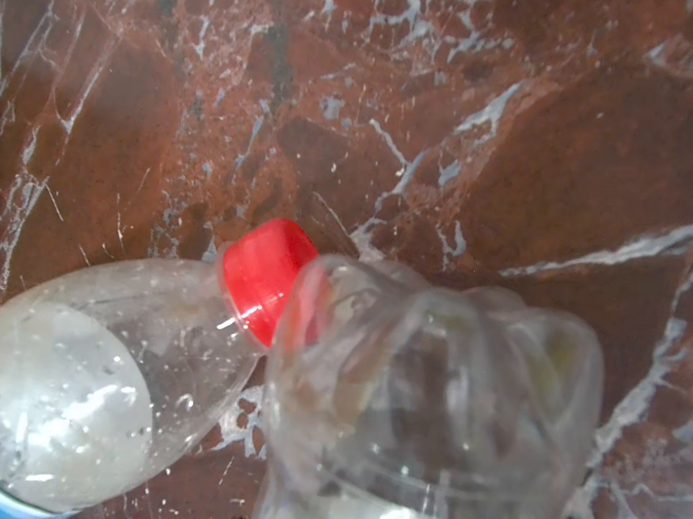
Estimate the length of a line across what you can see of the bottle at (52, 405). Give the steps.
Real size: about 5.4 cm
Opposite edges: (6, 303), (96, 503)
Size in pixels = sqrt((96 - 6)^2 + (503 - 303)^2) = 219 px
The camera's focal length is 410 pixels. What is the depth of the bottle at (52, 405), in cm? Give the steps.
Depth = focal length * real size / size in pixels = 410 * 5.4 / 219 = 10.1 cm
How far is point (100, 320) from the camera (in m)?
0.10
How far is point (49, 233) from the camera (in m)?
0.19
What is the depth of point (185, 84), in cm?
16.5
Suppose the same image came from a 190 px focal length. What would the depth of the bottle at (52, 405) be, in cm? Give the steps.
Depth = focal length * real size / size in pixels = 190 * 5.4 / 219 = 4.7 cm
